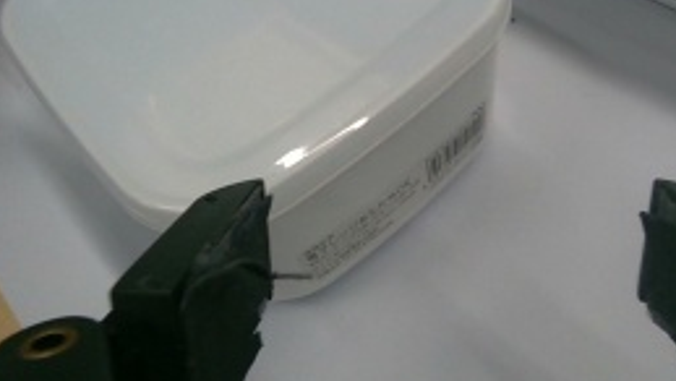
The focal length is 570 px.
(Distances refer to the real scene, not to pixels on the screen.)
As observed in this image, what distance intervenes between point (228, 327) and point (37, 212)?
0.168m

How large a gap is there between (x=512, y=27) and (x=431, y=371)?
137mm

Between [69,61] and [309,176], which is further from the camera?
[69,61]

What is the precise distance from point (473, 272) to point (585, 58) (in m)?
0.095

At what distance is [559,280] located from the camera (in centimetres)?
16.1

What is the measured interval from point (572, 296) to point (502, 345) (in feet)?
0.083

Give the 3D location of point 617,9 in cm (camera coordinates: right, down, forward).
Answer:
(10.9, -7.1, 20.9)

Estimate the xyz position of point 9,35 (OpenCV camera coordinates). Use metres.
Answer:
(-0.088, -0.042, 0.165)

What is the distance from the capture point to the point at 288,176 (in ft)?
0.423

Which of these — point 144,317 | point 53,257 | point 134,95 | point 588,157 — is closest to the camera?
point 144,317

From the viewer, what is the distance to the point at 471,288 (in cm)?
16.6

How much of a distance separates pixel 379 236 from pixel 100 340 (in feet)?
0.380

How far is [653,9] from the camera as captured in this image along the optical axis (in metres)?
0.205

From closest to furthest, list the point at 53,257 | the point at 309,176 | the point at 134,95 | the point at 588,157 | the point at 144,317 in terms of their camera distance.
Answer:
1. the point at 144,317
2. the point at 309,176
3. the point at 134,95
4. the point at 588,157
5. the point at 53,257

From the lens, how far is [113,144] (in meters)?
0.144

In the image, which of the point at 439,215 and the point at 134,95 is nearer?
the point at 134,95

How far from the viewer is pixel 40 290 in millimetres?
200

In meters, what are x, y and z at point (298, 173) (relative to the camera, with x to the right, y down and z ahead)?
(-0.008, -0.004, 0.130)

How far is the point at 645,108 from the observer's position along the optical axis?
18.4cm

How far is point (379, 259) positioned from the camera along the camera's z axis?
7.01 inches

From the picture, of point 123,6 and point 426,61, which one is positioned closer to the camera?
point 426,61

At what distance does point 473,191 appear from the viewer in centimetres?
18.3

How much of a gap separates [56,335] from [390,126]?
86mm
